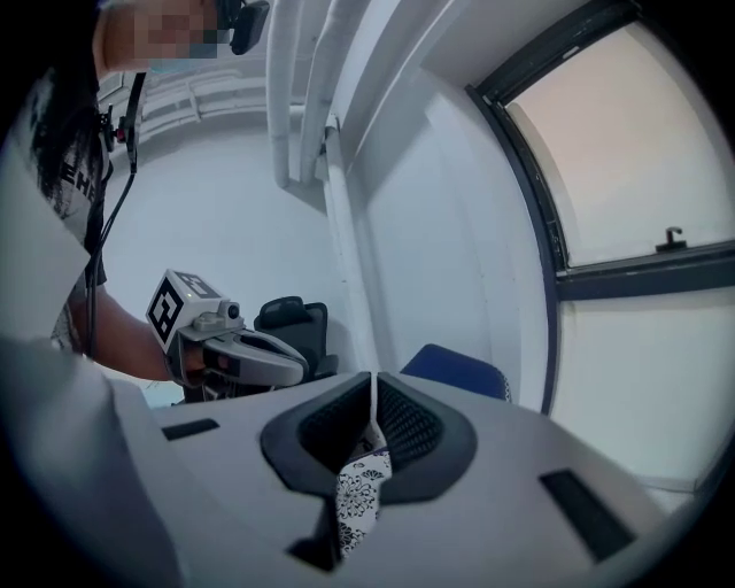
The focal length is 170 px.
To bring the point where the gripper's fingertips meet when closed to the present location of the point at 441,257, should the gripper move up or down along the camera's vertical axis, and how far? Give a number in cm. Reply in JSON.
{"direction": "up", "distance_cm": 16.9}

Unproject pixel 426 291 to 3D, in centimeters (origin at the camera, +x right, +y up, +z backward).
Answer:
(22.8, -0.1, -68.4)

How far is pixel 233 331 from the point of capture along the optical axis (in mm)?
186

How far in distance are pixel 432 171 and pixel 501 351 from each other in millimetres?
611

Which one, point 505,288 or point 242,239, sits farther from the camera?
point 242,239

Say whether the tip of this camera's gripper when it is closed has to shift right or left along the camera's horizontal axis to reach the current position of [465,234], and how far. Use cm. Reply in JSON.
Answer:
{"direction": "right", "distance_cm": 28.7}

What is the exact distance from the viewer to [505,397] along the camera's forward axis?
0.232m

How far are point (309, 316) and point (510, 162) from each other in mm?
1251

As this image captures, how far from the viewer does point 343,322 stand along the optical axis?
4.415ft

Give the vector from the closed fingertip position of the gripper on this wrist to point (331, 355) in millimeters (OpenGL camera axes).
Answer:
(-183, -261, -696)

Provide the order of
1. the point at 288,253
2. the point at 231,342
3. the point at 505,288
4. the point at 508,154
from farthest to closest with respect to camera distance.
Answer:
the point at 288,253, the point at 508,154, the point at 505,288, the point at 231,342

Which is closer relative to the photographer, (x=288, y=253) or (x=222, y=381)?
(x=222, y=381)

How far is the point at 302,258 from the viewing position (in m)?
1.258

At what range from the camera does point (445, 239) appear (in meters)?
0.541

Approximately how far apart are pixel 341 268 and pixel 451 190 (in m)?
0.649

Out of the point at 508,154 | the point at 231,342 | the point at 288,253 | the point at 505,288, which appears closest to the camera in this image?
the point at 231,342

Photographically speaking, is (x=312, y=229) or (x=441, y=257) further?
(x=312, y=229)

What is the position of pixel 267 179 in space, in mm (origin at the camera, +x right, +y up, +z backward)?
(-857, 923, -1166)

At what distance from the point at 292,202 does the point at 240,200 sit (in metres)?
0.421

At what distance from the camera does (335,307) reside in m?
1.332

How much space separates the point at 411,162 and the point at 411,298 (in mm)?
584

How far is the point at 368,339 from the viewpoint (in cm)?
85.9

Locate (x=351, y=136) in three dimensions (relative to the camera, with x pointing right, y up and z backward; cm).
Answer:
(-12.0, 100.5, -89.9)

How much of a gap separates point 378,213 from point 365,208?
17.7cm

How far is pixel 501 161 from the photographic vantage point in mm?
398

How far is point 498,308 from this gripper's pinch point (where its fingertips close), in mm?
445

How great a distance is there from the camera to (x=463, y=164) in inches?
15.13
